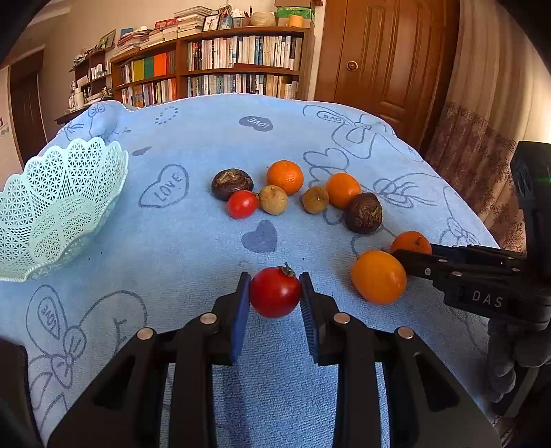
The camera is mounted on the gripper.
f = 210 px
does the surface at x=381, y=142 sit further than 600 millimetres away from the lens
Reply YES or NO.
NO
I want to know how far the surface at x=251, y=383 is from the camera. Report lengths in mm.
97 millimetres
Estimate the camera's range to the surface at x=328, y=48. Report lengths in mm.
915 millimetres
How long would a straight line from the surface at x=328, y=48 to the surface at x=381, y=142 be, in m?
1.066 metres
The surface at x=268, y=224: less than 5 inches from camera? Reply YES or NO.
NO
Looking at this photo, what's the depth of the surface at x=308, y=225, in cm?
19.5 centimetres
